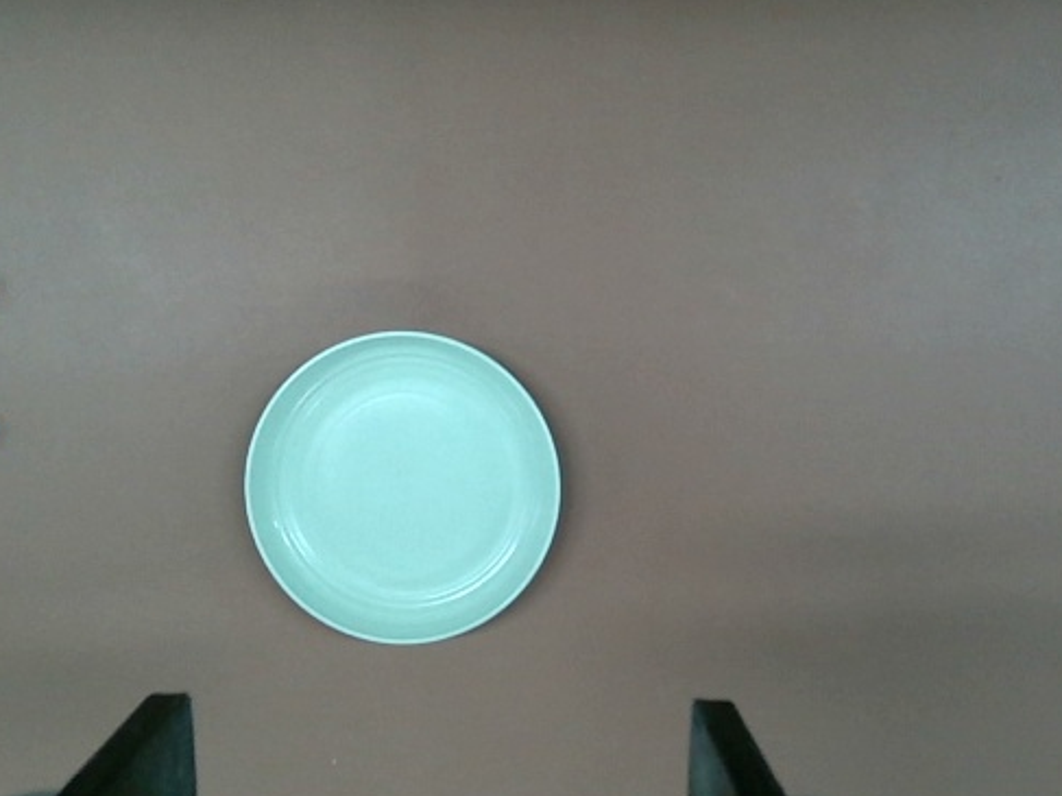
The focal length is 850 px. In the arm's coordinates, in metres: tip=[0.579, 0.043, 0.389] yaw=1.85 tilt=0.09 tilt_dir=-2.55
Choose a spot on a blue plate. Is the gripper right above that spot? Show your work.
Blue plate: at (404, 489)
Spot straight below the gripper: (499, 485)
Gap right in the image ≈ -0.061 m
Gap up in the image ≈ -0.003 m
Image right, in the arm's axes = (cos(yaw), sin(yaw)) = (cos(1.85), sin(1.85)) = (-0.276, 0.961)
Image up, in the arm's axes = (-sin(yaw), cos(yaw)) = (-0.961, -0.276)
Move = gap right × image right + gap up × image up = -0.061 × (-0.276, 0.961) + (-0.003) × (-0.961, -0.276) = (0.020, -0.058) m
Target = tip + move = (0.579, 0.043) + (0.020, -0.058) = (0.599, -0.015) m
Length of the move = √(0.020² + (-0.058)²) = 0.061 m
Lined up (within 0.02 m)? 0.061 ≥ 0.02, so no
